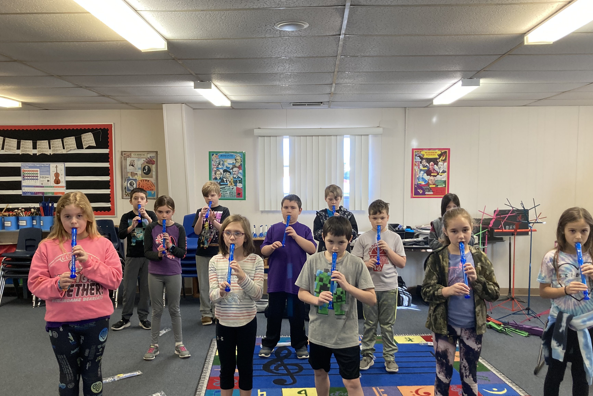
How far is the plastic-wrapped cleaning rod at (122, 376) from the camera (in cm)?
317.6
